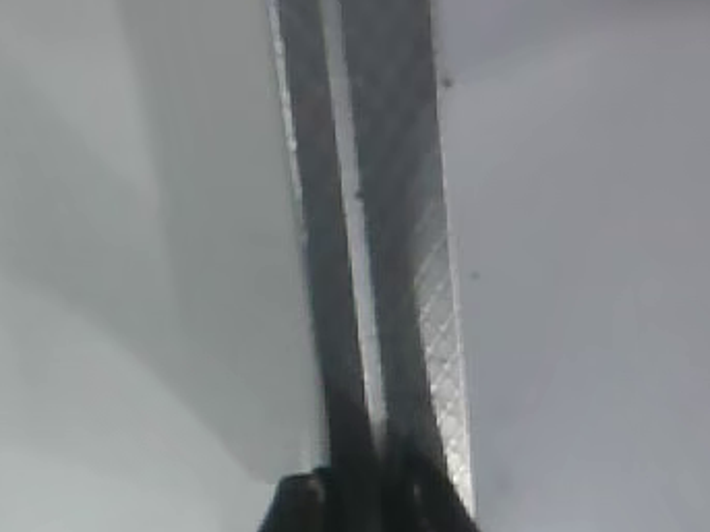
The camera is separated from point (630, 174) by 10.7 cm.
The image puts point (390, 408) at a depth of 11.5 cm.
The distance between the lens and point (32, 162) is 10.8 cm.
Along the camera's viewing axis, point (344, 313) is 11.0 cm out.
The distance from the camera to point (626, 241) comes out to 11.0 cm.
The Euclidean distance from point (32, 162) to point (344, 263) measures 3.5 cm.
The camera depth at point (673, 326) is 11.4 cm.
